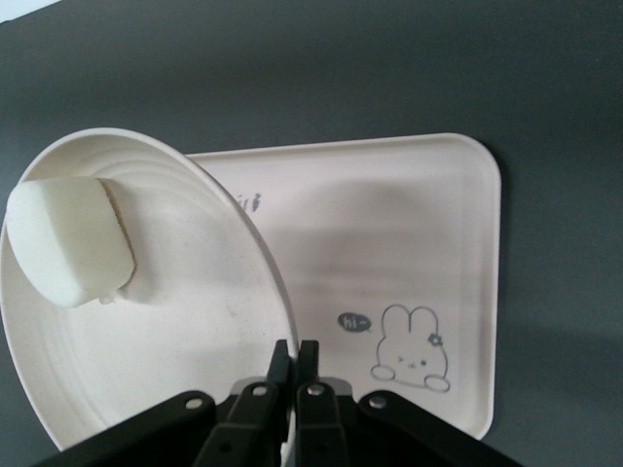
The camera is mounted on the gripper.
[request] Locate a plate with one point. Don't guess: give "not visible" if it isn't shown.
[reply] (175, 321)
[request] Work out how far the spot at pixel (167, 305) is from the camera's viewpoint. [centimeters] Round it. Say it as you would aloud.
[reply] Twenty centimetres.
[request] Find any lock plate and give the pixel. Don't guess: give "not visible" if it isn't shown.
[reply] not visible
